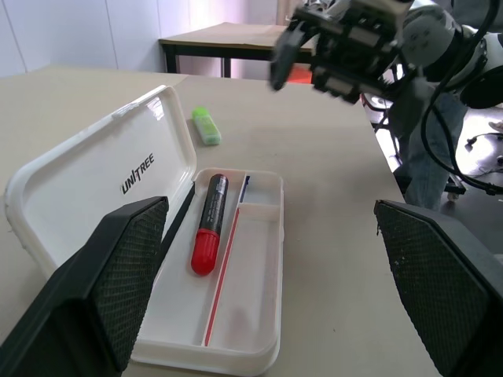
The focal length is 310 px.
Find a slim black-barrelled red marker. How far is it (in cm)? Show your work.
Location: (210, 225)
Endpoints: (199, 223), (220, 226)
Span in pixels = sqrt((220 - 199)^2 + (226 - 223)^2) = 21 px
Physical span ≈ 1.6 cm
Distance from the camera = focal length * physical span / span in pixels = 310 * 1.6 / 21 = 23.6 cm
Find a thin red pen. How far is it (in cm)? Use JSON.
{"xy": [223, 274], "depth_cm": 21.2}
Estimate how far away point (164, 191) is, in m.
0.23
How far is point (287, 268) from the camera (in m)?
0.22
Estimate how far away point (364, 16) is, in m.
0.21
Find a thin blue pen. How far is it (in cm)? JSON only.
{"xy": [245, 186], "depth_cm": 30.5}
